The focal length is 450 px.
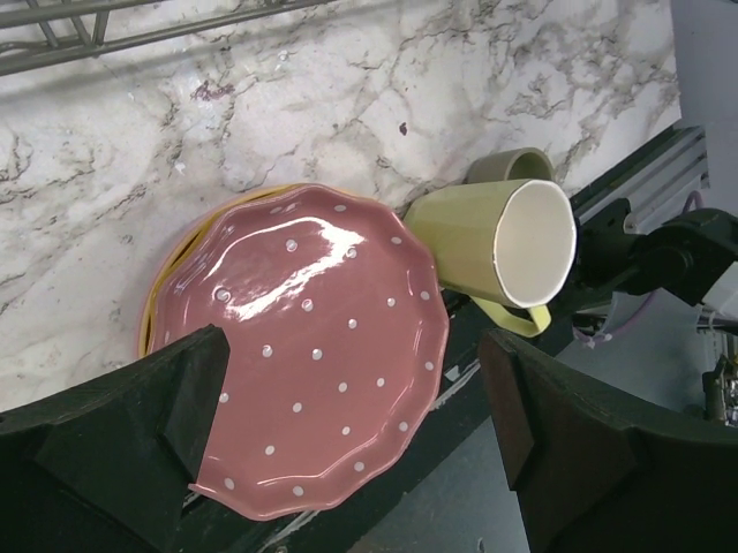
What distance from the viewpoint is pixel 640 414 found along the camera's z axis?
0.077 metres

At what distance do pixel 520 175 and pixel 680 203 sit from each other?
402 mm

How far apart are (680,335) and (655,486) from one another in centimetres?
75.6

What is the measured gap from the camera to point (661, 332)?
64.2 cm

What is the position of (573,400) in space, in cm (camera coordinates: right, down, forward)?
(3.8, 2.3, 8.6)

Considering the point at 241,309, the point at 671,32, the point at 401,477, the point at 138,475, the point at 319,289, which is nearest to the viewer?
the point at 138,475

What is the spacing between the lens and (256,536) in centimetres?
32.8

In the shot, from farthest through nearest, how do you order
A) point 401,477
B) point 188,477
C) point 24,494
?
point 401,477 → point 188,477 → point 24,494

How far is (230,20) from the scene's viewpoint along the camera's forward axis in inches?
10.71

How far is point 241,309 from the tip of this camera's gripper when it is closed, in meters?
0.122

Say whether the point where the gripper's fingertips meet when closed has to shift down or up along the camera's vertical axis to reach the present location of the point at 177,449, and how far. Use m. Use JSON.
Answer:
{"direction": "down", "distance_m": 0.024}

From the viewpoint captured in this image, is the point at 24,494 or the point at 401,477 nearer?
the point at 24,494

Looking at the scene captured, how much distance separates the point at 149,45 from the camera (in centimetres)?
25.2

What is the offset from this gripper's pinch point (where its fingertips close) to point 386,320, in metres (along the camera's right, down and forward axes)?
(0.016, 0.008, 0.161)

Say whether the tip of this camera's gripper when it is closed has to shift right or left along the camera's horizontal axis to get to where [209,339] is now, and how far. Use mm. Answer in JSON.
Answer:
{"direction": "left", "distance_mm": 43}

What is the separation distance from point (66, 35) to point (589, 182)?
488 millimetres

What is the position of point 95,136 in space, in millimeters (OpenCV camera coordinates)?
(-151, -79, 244)

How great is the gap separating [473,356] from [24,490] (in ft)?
1.311

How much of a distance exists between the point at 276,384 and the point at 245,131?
16.0cm

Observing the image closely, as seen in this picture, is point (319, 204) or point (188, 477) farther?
point (319, 204)

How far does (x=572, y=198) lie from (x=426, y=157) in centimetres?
21.1

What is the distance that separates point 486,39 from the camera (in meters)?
0.391

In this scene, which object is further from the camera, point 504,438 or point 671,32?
point 671,32

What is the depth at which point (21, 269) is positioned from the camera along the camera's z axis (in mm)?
233

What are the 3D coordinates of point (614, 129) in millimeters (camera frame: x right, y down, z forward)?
(279, -177, 519)

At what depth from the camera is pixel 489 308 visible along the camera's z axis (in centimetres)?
35.5

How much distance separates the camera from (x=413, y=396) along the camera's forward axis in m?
0.323
